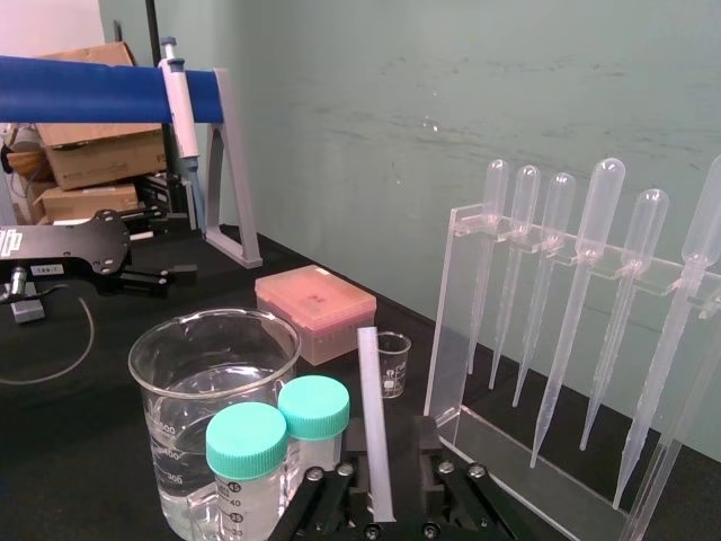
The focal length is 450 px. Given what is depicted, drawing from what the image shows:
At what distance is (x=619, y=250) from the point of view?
230 millimetres

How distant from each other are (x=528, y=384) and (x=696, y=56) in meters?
0.420

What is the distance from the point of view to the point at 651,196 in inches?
8.04

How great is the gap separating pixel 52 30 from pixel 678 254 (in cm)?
252.2

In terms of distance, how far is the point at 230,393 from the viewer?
21.4cm

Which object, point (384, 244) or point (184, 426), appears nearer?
point (184, 426)

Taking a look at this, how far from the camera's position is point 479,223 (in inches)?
11.46

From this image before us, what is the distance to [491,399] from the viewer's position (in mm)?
407

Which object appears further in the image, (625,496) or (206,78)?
(206,78)

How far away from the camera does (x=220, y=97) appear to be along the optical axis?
61.4 cm

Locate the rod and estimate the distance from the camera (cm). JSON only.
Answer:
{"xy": [374, 418], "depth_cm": 14.9}

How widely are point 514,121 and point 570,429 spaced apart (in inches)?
18.96

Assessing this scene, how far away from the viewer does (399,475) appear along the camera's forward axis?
32.4 centimetres

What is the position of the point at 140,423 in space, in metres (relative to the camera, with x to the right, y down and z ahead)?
(-0.182, 0.118, 0.357)

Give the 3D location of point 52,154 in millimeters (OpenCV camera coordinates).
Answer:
(-1083, -425, 1521)

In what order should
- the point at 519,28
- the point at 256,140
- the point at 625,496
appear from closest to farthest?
the point at 625,496, the point at 519,28, the point at 256,140

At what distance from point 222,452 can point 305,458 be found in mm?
44

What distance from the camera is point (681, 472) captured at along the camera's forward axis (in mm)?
331
